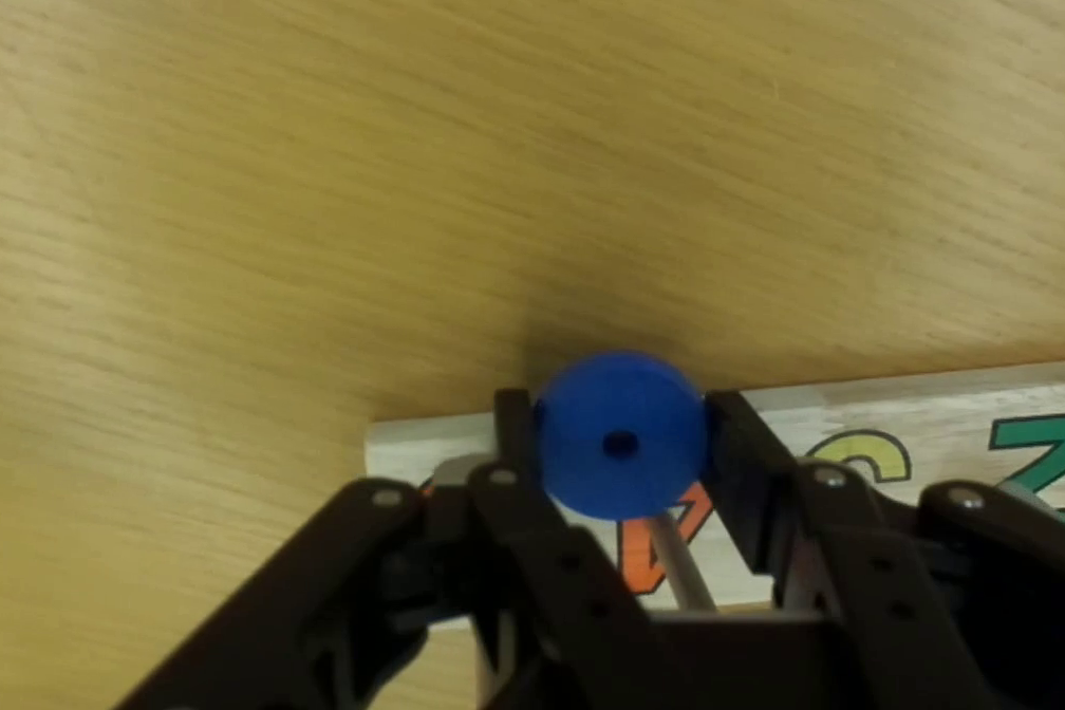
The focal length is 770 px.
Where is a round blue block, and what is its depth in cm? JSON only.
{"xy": [623, 409], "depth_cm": 15.8}
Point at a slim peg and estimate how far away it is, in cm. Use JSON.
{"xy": [680, 567], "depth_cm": 15.6}
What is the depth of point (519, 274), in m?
0.17
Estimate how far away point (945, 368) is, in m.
0.18
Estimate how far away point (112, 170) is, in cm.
16.0
